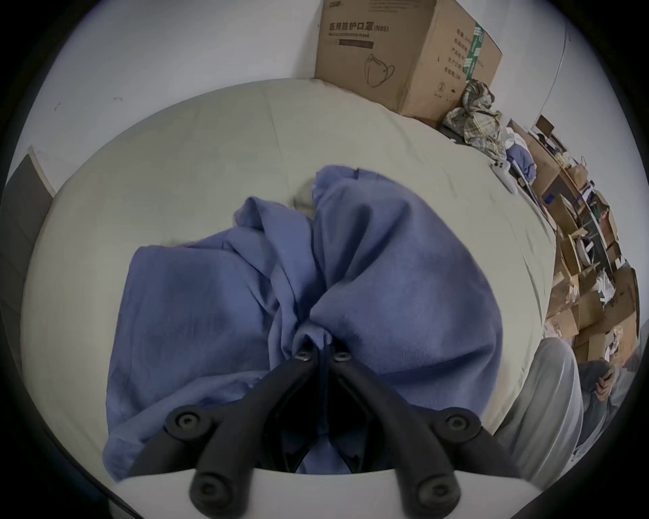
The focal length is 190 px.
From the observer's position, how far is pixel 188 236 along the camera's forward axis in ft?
0.533

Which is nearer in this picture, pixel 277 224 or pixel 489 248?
pixel 277 224

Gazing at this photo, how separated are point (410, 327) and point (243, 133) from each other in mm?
366

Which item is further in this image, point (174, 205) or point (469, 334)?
point (174, 205)

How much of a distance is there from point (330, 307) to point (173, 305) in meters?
0.119

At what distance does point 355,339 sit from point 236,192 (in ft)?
0.644

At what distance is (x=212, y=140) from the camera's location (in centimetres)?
25.6

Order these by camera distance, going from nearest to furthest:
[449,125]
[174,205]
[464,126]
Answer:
[174,205]
[464,126]
[449,125]

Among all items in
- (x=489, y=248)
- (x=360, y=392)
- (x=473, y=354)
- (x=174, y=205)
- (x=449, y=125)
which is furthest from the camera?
(x=449, y=125)

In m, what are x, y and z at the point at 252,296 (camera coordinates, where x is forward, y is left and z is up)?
(0.133, 0.053, -0.026)

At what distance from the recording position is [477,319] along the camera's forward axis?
0.108 meters

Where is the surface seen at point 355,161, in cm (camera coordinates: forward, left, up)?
(25.3, -4.4, 14.4)

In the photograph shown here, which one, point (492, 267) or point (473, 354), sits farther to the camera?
point (492, 267)

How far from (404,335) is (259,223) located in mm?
137

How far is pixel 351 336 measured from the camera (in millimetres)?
100

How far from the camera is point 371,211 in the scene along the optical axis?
127 mm

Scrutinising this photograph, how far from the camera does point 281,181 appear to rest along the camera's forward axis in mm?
212

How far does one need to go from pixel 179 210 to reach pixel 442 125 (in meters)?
0.811

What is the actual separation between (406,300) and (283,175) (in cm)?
19.8

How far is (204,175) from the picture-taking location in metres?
0.208

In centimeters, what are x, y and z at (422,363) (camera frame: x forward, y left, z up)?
(10.1, -6.3, -6.6)

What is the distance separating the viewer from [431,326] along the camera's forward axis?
4.25 inches

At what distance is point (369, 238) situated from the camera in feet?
0.403
